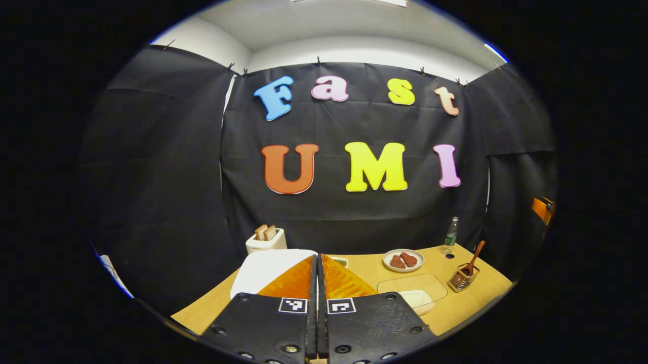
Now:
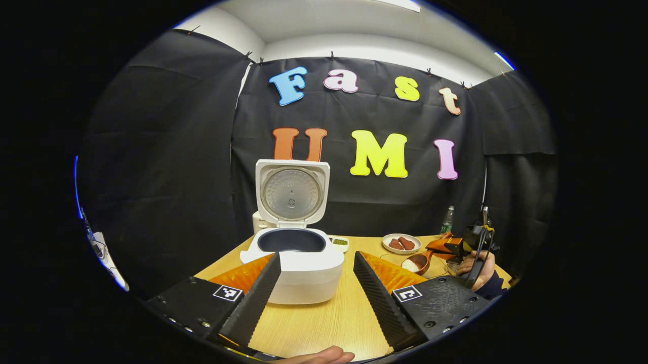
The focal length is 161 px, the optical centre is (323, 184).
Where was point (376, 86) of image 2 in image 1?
[368, 92]
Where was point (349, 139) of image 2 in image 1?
[343, 153]
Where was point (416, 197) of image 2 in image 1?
[418, 210]
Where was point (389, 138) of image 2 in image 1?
[385, 148]
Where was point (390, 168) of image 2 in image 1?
[388, 181]
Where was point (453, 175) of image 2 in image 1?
[456, 182]
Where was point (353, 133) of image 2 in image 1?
[347, 146]
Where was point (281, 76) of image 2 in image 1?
[266, 87]
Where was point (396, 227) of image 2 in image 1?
[398, 243]
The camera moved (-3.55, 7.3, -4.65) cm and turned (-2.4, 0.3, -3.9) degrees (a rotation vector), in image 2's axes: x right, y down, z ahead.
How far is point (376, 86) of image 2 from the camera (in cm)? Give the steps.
Same point in image 1: (368, 92)
Lens distortion: too large to triangulate
Depth by eye: about 81.4 cm
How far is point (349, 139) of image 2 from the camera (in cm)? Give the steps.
Same point in image 1: (343, 153)
Lens distortion: too large to triangulate
Depth by eye: about 86.1 cm
